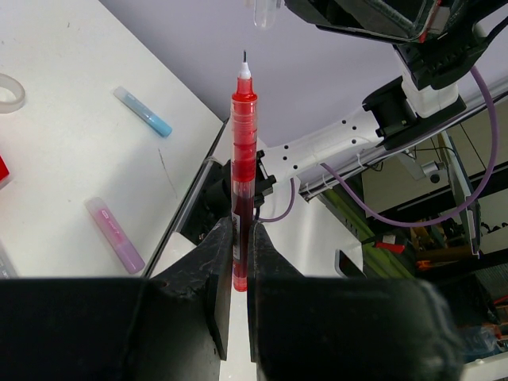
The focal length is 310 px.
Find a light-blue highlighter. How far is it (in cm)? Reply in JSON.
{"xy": [161, 127], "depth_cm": 57.6}
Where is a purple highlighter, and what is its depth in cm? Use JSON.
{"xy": [132, 262], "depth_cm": 42.7}
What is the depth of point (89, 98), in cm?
50.5
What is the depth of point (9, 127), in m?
0.398
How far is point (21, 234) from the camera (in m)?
0.357
